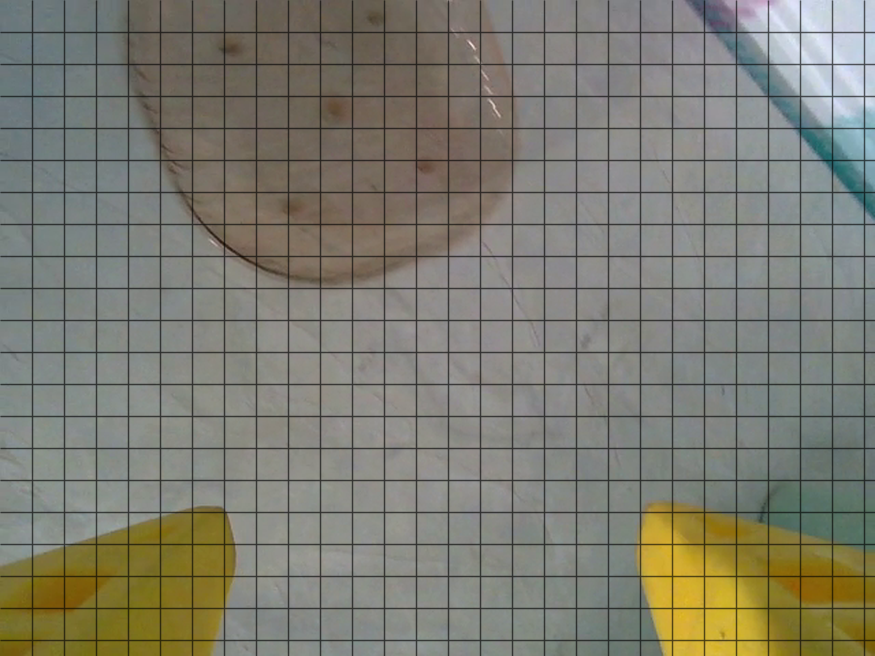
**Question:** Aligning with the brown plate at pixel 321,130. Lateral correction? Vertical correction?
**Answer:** 1.8 inches left and 1.9 inches up.

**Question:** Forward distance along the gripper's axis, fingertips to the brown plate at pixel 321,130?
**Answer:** Around 6.7 inches to go.

